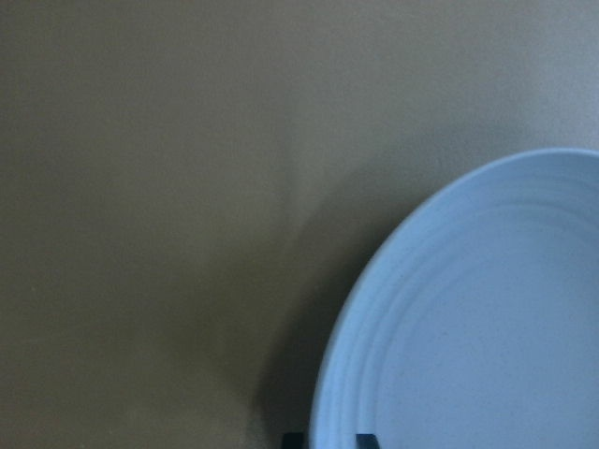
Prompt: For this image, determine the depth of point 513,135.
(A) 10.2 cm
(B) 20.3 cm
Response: B

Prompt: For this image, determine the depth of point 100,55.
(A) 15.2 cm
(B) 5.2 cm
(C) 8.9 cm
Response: A

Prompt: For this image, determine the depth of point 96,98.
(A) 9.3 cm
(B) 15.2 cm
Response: B

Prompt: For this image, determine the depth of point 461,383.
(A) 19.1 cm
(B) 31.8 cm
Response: A

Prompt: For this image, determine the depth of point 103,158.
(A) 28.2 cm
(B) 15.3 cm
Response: B

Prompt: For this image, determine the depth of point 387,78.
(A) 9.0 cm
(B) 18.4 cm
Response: B

